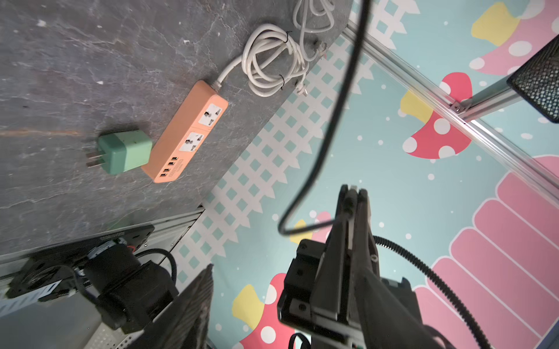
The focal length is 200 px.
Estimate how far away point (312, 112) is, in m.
0.650
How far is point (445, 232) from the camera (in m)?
0.569
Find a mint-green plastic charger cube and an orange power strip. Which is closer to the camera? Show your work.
Mint-green plastic charger cube: at (125, 148), depth ≈ 22.3 cm
Orange power strip: at (201, 110), depth ≈ 27.4 cm
Depths: 22.3 < 27.4
Answer: mint-green plastic charger cube
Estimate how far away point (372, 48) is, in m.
0.624
